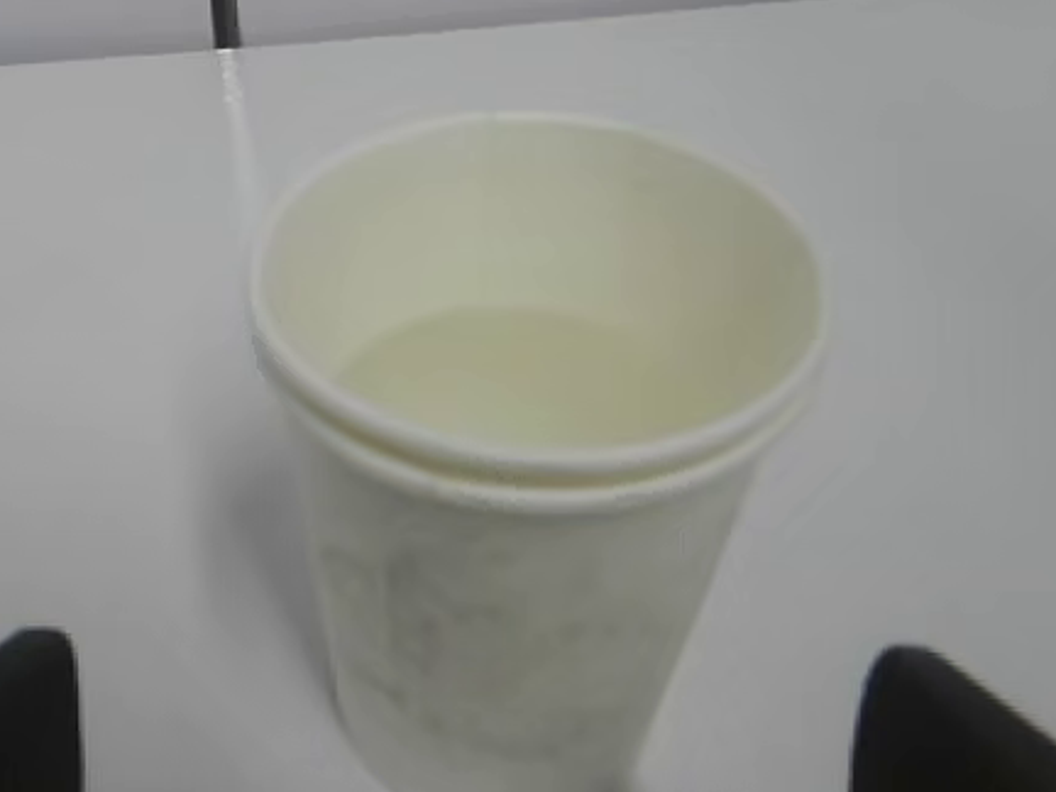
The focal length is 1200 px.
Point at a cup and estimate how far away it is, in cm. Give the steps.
Pixel: (541, 331)
Edge pixels: (342, 714), (625, 129)
Size in the image = √((625 - 342)² + (714 - 129)²) = 650 px
Actual size ≈ 9.5 cm
Depth = focal length × actual size / size in the image = 1200 × 9.5 / 650 = 17.5 cm
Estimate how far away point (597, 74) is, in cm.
37.5
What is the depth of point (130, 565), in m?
0.214
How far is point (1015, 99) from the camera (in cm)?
37.3
